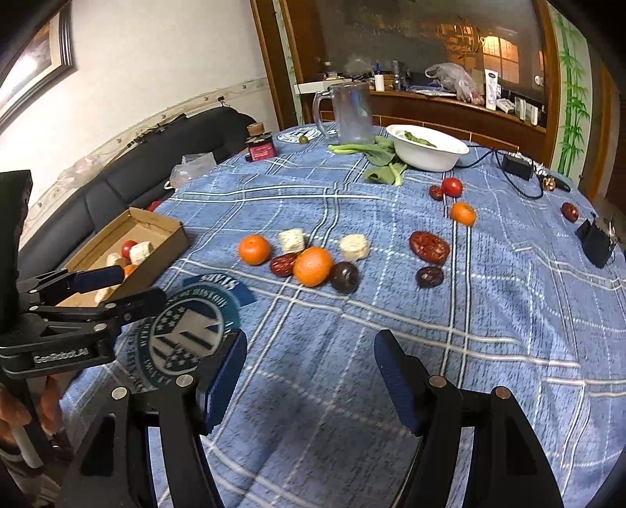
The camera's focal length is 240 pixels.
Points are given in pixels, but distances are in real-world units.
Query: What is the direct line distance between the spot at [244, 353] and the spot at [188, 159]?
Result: Best guess: 39.0 in.
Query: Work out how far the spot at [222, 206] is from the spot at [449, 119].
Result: 33.6 in
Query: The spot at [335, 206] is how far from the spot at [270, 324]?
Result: It comes to 6.5 in.
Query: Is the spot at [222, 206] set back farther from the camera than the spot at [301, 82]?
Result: no
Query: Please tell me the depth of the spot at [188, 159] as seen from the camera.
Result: It's about 32.4 in away.
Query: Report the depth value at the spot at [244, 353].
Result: It's roughly 4.0 in from the lens.
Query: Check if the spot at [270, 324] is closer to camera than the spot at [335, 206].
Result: yes
